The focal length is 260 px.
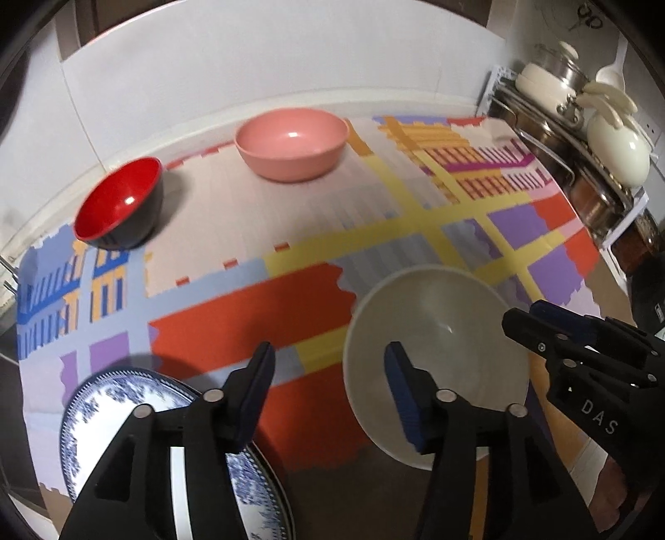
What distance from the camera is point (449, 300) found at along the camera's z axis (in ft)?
0.564

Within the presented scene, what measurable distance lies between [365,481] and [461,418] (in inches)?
4.71

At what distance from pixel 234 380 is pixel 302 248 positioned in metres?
0.157

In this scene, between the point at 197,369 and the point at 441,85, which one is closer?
the point at 197,369

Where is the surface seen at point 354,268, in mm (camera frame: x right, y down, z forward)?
(21, -12, 216)

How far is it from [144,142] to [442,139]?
45.3 cm

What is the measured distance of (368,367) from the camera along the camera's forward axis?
0.154 meters

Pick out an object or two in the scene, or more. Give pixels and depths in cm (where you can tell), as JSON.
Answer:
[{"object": "blue-and-white plate", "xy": [104, 420]}, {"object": "pink bowl", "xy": [291, 143], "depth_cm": 27.9}, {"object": "large white bowl", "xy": [437, 353], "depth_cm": 18.1}, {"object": "white lidded pot", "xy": [615, 141]}]

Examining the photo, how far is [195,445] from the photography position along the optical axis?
0.050 m

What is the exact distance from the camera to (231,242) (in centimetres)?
22.4

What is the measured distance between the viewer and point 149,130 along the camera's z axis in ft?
0.752

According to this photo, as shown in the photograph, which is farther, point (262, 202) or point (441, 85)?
point (441, 85)

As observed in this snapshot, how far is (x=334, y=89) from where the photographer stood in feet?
0.990

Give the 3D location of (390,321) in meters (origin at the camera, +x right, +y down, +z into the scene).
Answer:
(0.041, 0.026, 0.168)

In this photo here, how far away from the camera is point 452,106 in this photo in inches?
14.72

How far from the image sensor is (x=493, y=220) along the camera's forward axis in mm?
261

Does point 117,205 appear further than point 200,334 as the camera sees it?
Yes

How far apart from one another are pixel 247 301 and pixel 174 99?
0.918 ft
